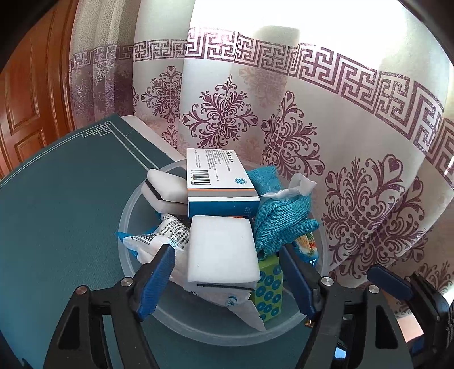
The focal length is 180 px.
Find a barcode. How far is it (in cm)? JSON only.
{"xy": [199, 177], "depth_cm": 16.3}
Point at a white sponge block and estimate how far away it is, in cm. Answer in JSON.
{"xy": [223, 255], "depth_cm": 10.5}
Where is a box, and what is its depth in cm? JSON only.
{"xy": [221, 188], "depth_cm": 15.6}
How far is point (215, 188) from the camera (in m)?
0.15
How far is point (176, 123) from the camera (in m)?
0.41
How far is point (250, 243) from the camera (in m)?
0.11
